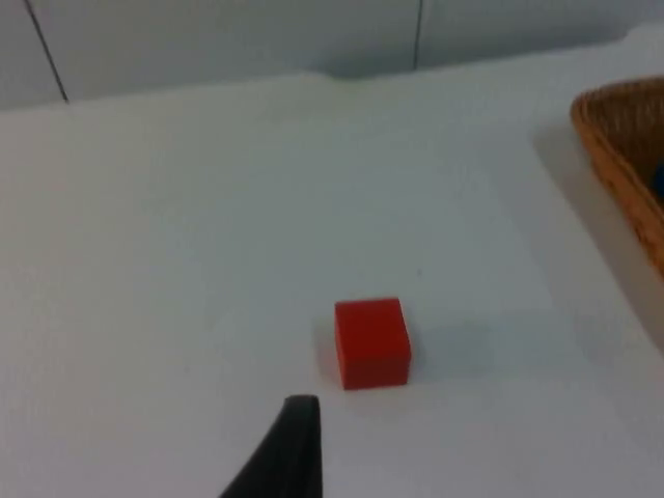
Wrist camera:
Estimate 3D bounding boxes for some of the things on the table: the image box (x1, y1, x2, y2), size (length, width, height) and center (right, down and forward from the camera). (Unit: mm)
1. red cube: [335, 298, 411, 390], [50, 49, 50], [27, 74, 471] mm

